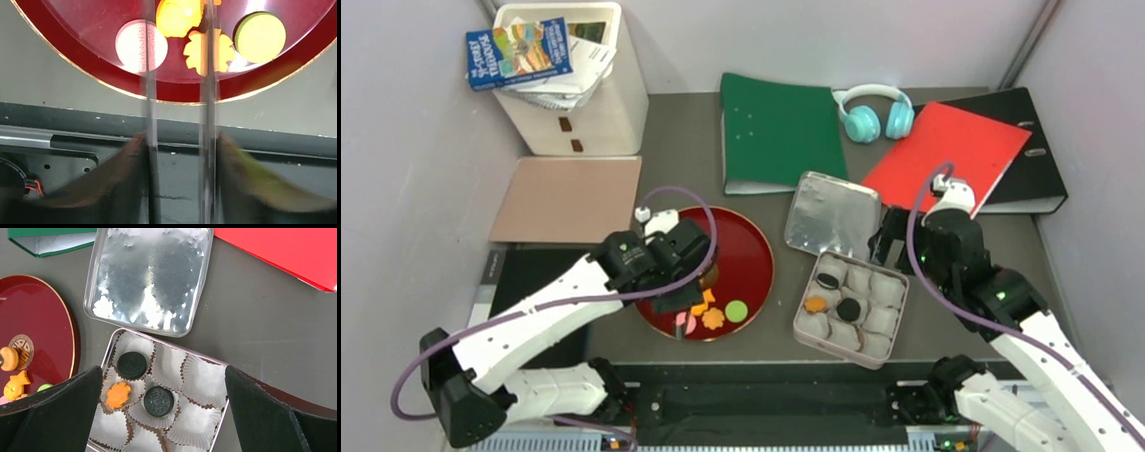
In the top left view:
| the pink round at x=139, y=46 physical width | 4 centimeters. |
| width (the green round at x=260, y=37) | 4 centimeters. |
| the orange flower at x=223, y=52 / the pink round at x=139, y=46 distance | 7 centimeters. |
